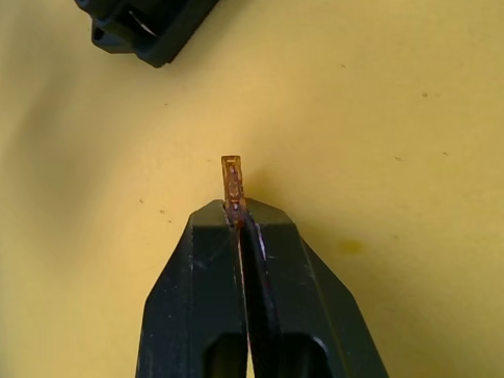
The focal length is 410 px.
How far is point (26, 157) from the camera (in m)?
0.180
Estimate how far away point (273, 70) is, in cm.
10.3
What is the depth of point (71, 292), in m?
0.146
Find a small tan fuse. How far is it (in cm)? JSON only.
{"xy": [231, 180], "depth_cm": 9.9}
